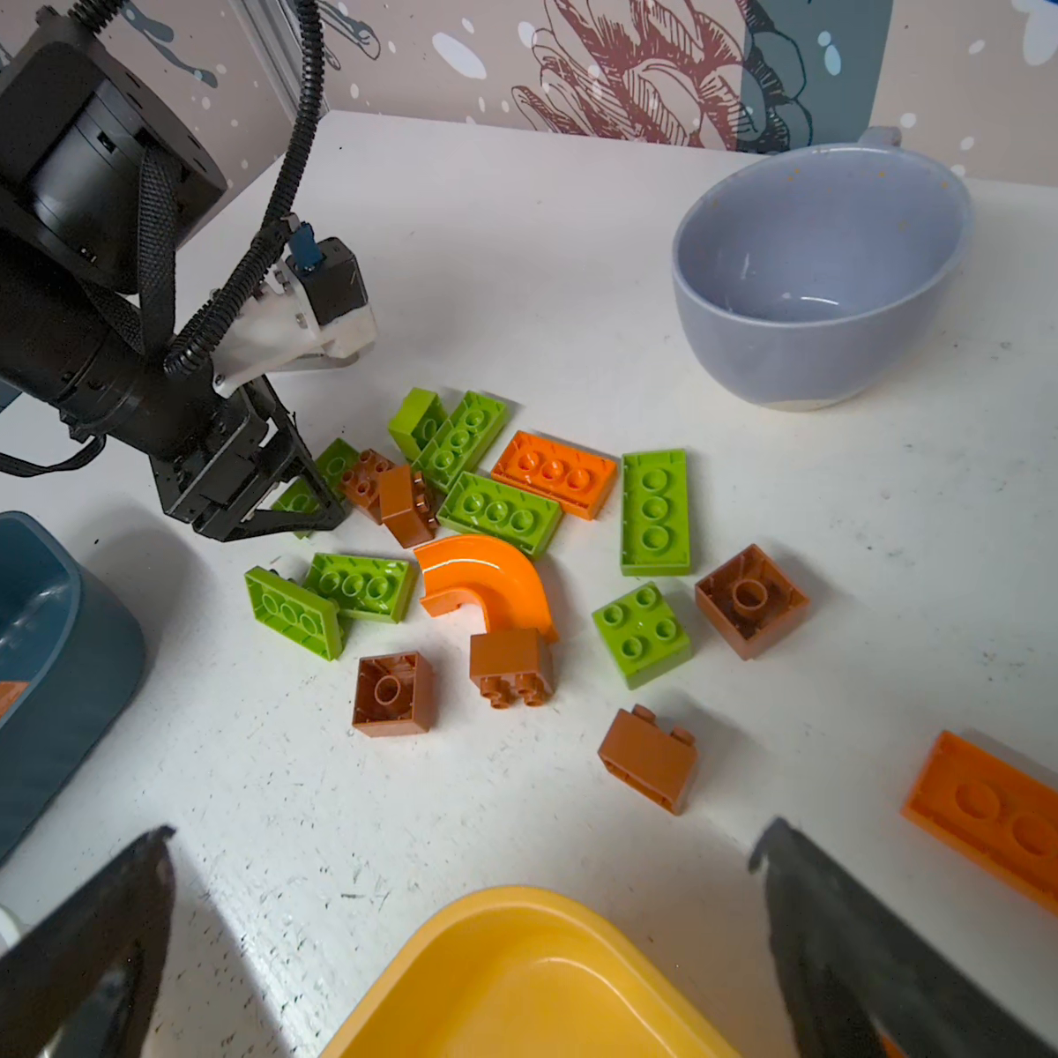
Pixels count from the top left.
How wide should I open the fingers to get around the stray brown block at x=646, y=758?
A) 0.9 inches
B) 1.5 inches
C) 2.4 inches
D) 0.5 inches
A)
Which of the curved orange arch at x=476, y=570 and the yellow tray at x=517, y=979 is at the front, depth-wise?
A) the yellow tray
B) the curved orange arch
A)
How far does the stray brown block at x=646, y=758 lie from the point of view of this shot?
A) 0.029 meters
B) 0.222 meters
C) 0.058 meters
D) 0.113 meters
B)
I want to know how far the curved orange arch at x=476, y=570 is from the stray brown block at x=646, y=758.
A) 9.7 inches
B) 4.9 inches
B)
